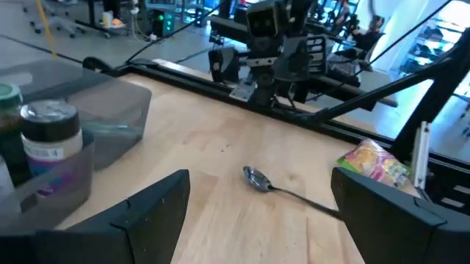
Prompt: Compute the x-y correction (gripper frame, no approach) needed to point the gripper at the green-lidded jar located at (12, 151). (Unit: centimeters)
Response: 24.8 cm left and 4.6 cm down

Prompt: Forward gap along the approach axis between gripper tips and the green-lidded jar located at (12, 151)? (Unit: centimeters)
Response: about 13.0 cm

